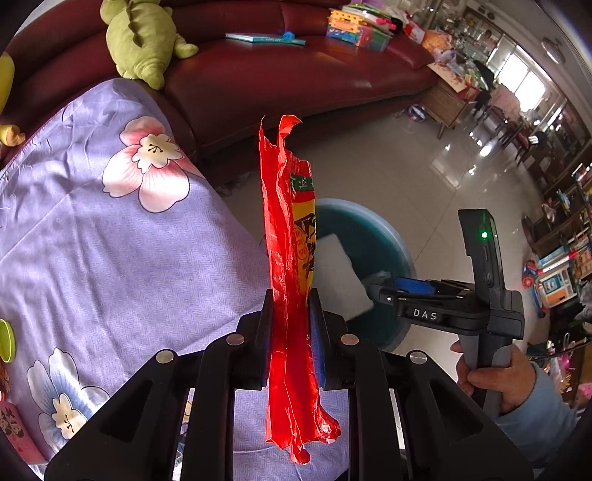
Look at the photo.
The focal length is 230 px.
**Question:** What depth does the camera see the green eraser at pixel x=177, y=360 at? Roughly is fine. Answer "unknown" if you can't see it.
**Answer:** unknown

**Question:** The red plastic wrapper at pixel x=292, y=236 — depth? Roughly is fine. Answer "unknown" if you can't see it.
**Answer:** 10 centimetres.

